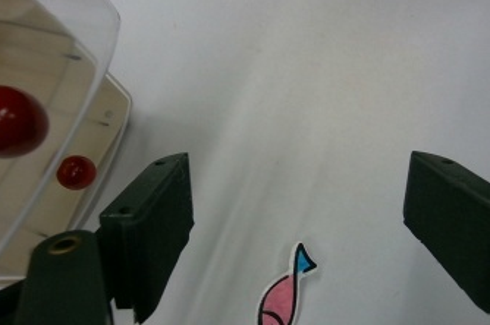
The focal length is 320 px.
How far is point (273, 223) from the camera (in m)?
0.193
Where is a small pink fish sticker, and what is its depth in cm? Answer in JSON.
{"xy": [282, 300], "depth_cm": 17.4}
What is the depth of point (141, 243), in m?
0.066
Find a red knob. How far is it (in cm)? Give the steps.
Pixel: (2, 120)
Edges: (5, 87), (5, 157)
Size in pixels = 157 - 87 = 70 px
Real size ~ 1.6 cm
Distance = focal length * real size / size in pixels = 320 * 1.6 / 70 = 7.3 cm
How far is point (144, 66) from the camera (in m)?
0.251
